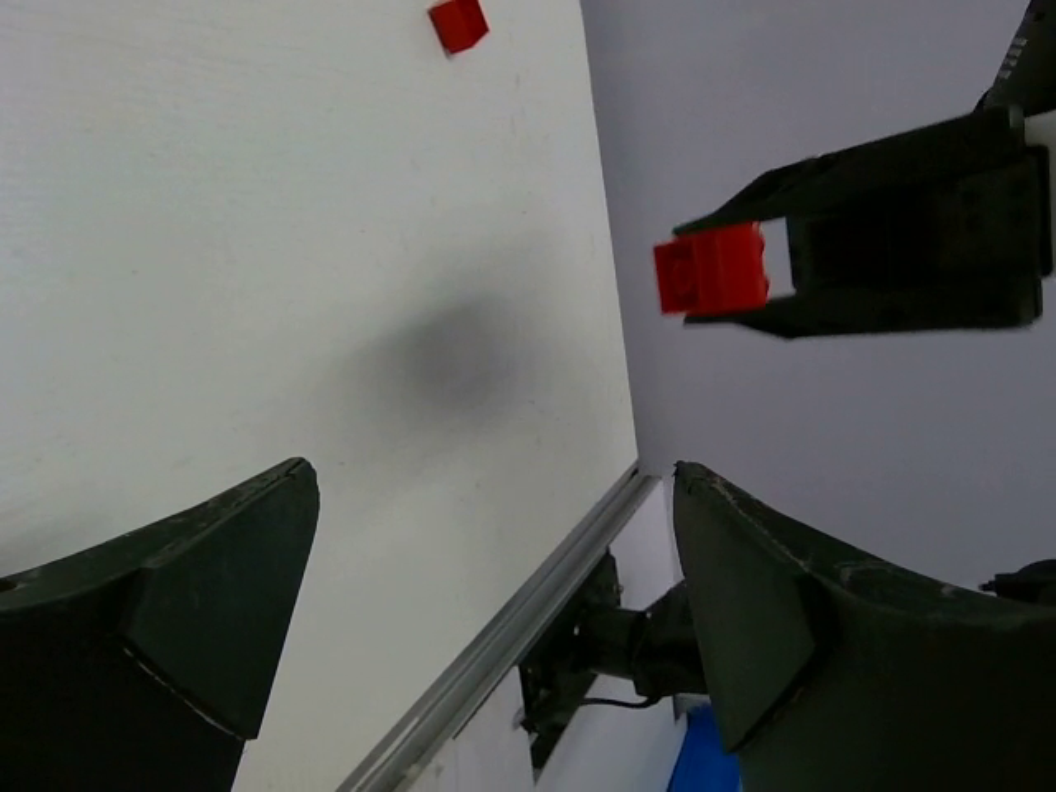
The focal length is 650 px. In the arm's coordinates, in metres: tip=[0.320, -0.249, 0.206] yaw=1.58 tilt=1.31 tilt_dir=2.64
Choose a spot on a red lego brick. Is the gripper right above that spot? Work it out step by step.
Red lego brick: at (710, 271)
Spot straight below the gripper: (57, 474)
Offset right in the picture ≈ 0.128 m
Offset up in the picture ≈ 0.082 m
Picture right, in the arm's axes = (cos(yaw), sin(yaw)) = (cos(1.58), sin(1.58)) = (-0.009, 1.000)
Picture up, in the arm's axes = (-sin(yaw), cos(yaw)) = (-1.000, -0.009)
Move = offset right × picture right + offset up × picture up = 0.128 × (-0.009, 1.000) + 0.082 × (-1.000, -0.009) = (-0.083, 0.127) m
Target = tip + move = (0.320, -0.249) + (-0.083, 0.127) = (0.237, -0.122) m
Length of the move = √((-0.083)² + 0.127²) = 0.152 m
Lined up (within 0.02 m)? 0.152 ≥ 0.02, so no
